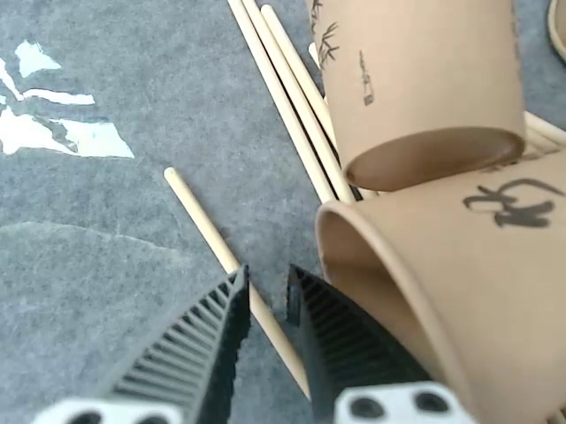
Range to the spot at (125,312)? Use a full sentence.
From where the picture was taken, the spot at (125,312) is about 5.8 in away.
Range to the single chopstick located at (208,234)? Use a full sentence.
From where the picture was taken, the single chopstick located at (208,234) is about 6.0 in away.
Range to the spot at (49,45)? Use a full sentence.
From where the picture was taken, the spot at (49,45) is about 7.1 in away.
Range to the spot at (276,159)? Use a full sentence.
From where the picture was taken, the spot at (276,159) is about 6.4 in away.
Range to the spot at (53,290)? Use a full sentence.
From where the picture was taken, the spot at (53,290) is about 6.0 in away.
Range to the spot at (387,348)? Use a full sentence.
From where the picture was taken, the spot at (387,348) is about 3.2 in away.
